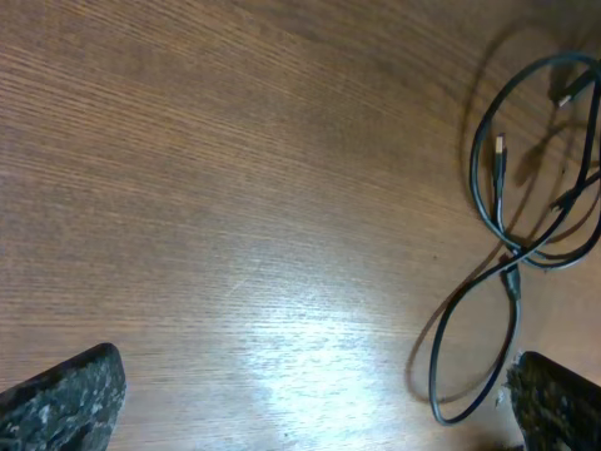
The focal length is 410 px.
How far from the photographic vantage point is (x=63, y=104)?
6.94 inches

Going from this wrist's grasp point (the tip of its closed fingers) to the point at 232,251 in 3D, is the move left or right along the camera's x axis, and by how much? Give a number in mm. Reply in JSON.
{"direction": "left", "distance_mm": 43}

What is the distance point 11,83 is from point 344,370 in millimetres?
250

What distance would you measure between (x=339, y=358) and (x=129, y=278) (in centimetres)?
15.4

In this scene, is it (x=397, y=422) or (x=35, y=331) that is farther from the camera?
(x=397, y=422)

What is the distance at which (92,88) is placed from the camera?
179 millimetres

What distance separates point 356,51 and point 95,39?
0.131 meters

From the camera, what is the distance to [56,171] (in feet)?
0.596

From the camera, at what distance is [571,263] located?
38.6 cm

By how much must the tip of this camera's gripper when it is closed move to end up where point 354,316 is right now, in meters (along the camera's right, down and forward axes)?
(0.033, 0.029, 0.187)

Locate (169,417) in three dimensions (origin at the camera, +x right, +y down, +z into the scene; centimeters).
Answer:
(-7.5, 11.1, 23.9)

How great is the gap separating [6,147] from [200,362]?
0.143 metres

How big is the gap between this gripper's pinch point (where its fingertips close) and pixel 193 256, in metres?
0.140

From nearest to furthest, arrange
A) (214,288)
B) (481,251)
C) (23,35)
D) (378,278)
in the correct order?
(23,35)
(214,288)
(378,278)
(481,251)

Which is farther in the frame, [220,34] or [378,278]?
[378,278]

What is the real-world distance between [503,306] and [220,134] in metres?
0.299

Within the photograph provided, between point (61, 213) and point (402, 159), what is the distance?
193 mm

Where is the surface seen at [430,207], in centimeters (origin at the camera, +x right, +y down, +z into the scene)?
(9.3, -1.3, 28.6)

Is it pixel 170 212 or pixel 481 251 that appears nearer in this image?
pixel 170 212

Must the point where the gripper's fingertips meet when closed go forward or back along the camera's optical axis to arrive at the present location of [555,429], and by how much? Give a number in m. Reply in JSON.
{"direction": "back", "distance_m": 0.017}

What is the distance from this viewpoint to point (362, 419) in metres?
0.314

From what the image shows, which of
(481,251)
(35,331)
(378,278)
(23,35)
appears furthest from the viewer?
(481,251)

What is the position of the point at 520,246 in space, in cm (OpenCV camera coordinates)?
(19.1, 1.8, 34.0)

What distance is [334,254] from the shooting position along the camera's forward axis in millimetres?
260

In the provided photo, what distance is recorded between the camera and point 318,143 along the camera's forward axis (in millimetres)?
234

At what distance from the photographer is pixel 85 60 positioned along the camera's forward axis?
0.176m

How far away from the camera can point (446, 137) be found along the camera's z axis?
10.84 inches
